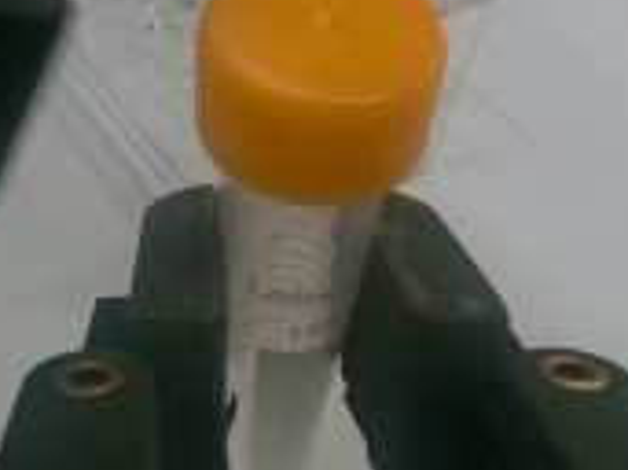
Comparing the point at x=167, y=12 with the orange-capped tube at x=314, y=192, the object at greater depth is the point at x=167, y=12.
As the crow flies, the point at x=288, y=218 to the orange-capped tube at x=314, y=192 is 0.8 centimetres.
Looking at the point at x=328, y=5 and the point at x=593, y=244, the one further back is the point at x=593, y=244.
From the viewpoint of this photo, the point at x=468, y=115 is 30.1 centimetres away.
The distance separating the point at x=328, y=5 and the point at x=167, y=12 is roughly 17.4 centimetres.
